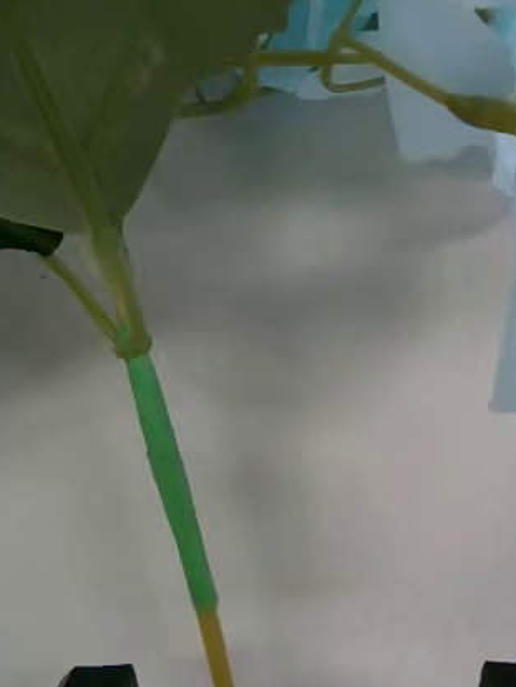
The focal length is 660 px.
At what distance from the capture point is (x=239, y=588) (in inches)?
4.98

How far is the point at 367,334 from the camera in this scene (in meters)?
0.13

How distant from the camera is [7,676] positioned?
0.412 feet

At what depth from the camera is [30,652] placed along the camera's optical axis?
126 mm

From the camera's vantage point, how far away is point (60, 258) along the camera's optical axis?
0.13m

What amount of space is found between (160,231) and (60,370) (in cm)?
3.3

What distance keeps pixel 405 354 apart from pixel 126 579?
0.07m

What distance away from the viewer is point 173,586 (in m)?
0.13

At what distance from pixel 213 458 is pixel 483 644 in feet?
0.22

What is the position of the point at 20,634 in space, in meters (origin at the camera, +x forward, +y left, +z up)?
(0.126, 0.046, -0.056)

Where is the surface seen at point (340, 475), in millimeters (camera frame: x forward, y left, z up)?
(128, -16, -26)

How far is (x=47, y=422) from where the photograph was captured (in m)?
0.13

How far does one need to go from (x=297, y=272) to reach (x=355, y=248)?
0.01m

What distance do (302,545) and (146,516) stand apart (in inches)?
1.22

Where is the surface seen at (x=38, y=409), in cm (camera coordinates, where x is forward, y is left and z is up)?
(12.8, 4.2, -1.3)

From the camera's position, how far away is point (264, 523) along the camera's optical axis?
0.417 feet

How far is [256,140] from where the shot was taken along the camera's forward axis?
131 millimetres

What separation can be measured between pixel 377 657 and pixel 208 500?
4.6cm
